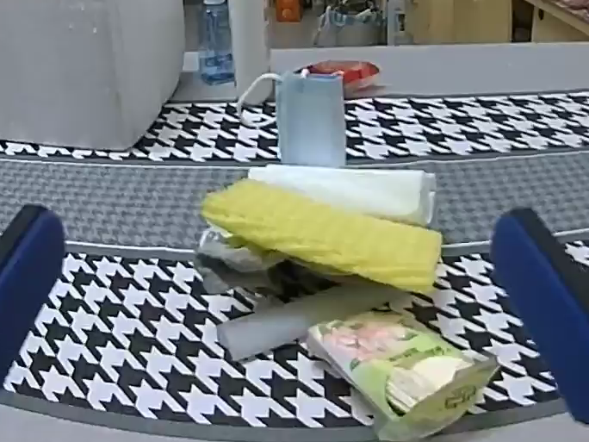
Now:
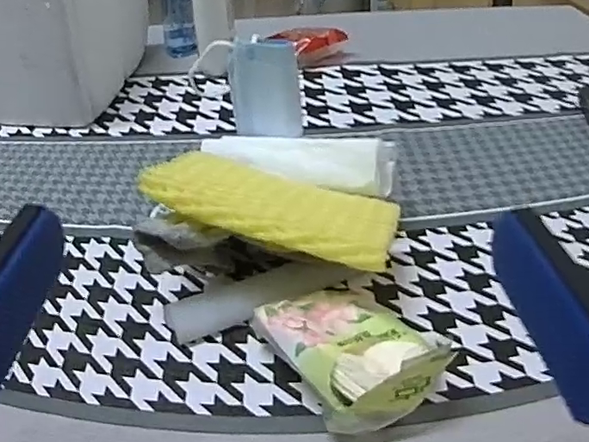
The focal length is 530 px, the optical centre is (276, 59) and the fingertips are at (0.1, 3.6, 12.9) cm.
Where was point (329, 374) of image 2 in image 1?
[383, 386]
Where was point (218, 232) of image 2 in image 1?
[275, 255]
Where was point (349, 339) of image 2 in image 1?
[399, 355]
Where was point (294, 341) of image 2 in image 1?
[349, 357]
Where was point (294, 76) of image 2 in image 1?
[340, 109]
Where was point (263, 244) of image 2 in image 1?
[318, 267]
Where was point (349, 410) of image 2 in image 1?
[401, 419]
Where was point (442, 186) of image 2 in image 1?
[473, 215]
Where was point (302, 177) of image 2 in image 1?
[350, 204]
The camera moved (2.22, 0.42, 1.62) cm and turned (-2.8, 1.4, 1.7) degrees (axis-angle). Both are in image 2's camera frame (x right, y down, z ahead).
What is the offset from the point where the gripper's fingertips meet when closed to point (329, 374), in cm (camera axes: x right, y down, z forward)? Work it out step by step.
Match in image 1: (383, 386)
Lens distortion: too large to triangulate
Estimated depth ≈ 16.8 cm
Right of the camera ≈ 1.9 cm
Down from the camera ≈ 11.5 cm
Offset = (right, down, depth) − fingertips = (1.9, 11.5, 16.8) − (0.1, 3.6, 12.9) = (1.8, 7.9, 3.9) cm
Between the fingers? no
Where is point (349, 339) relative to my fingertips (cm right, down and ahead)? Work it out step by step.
Match in image 1: (399, 355)
Lens distortion: too large to triangulate
Estimated depth ≈ 18.7 cm
Right of the camera ≈ 2.9 cm
Down from the camera ≈ 11.1 cm
Offset = (right, down, depth) − fingertips = (2.9, 11.1, 18.7) − (0.1, 3.6, 12.9) = (2.8, 7.5, 5.8) cm
Between the fingers? no
